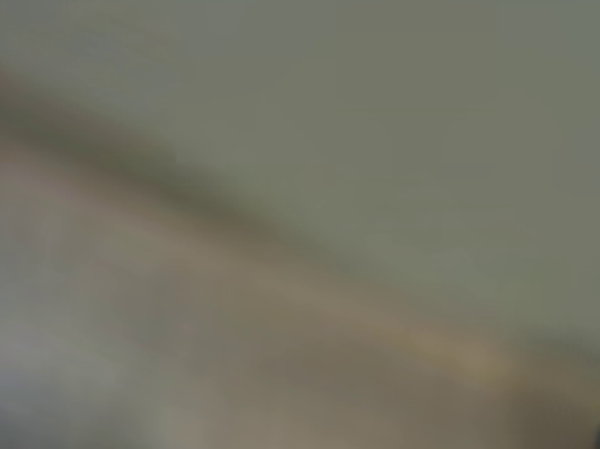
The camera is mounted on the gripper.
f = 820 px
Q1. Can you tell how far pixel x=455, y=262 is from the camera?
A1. 62.2 cm

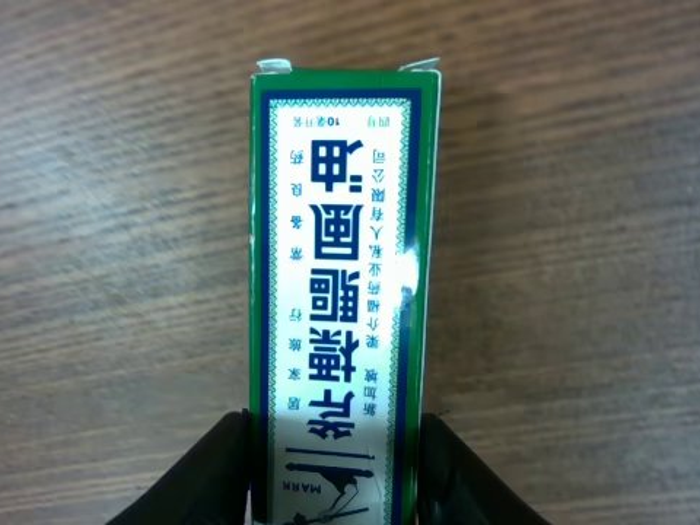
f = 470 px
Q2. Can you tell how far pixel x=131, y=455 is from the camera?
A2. 12.2 cm

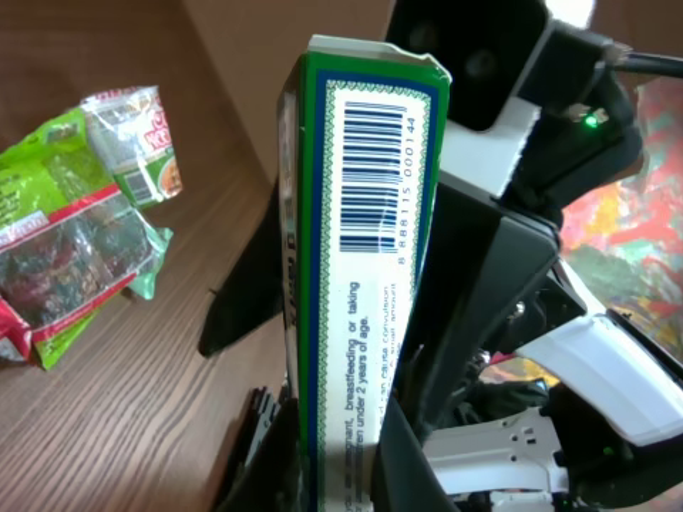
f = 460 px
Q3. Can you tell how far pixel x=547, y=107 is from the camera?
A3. 13.4 cm

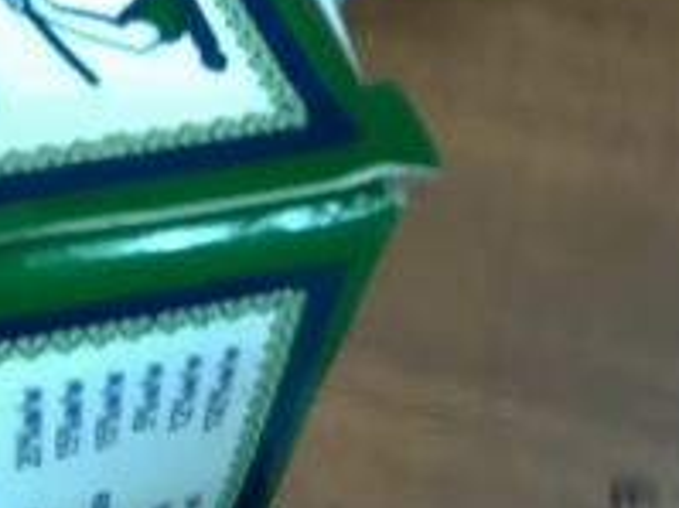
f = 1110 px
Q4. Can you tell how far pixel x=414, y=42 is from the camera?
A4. 28.3 cm

